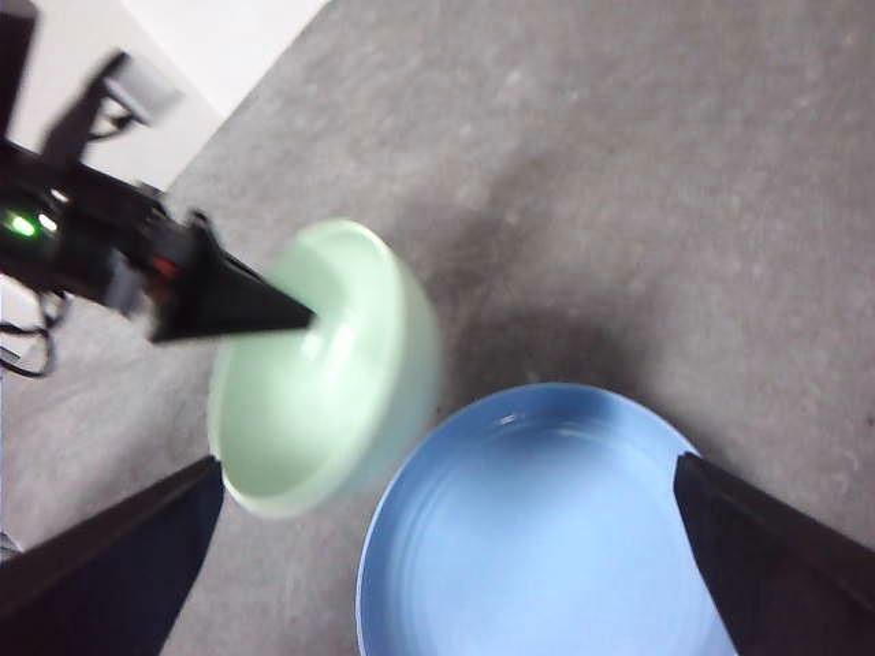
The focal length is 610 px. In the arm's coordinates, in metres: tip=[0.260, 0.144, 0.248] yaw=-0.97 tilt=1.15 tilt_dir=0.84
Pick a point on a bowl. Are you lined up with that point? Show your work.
Bowl: pixel (320, 377)
Going straight down, the gripper lands: below the picture
Error right in the picture ~ -0.155 m
Error up in the picture ~ 0.161 m
Picture right, in the arm's axes = (cos(yaw), sin(yaw)) = (cos(-0.97), sin(-0.97)) = (0.565, -0.825)
Picture up, in the arm's axes = (-sin(yaw), cos(yaw)) = (0.825, 0.565)
Move = error right * picture right + error up * picture up = -0.155 * (0.565, -0.825) + 0.161 * (0.825, 0.565) = (0.045, 0.219) m
New position = tip + move = (0.260, 0.144) + (0.045, 0.219) = (0.305, 0.363) m
Length of the move = sqrt(0.045**2 + 0.219**2) = 0.224 m
Lined up (within 0.02 m)? 0.224 >= 0.02, so no
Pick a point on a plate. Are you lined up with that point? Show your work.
Plate: pixel (548, 535)
Going straight down, the gripper lands: below the picture
Error right in the picture ~ -0.049 m
Error up in the picture ~ 0.075 m
Picture right, in the arm's axes = (cos(yaw), sin(yaw)) = (cos(-0.97), sin(-0.97)) = (0.565, -0.825)
Picture up, in the arm's axes = (-sin(yaw), cos(yaw)) = (0.825, 0.565)
Move = error right * picture right + error up * picture up = -0.049 * (0.565, -0.825) + 0.075 * (0.825, 0.565) = (0.034, 0.083) m
New position = tip + move = (0.260, 0.144) + (0.034, 0.083) = (0.294, 0.227) m
Length of the move = sqrt(0.034**2 + 0.083**2) = 0.090 m
Lined up (within 0.02 m)? 0.090 >= 0.02, so no
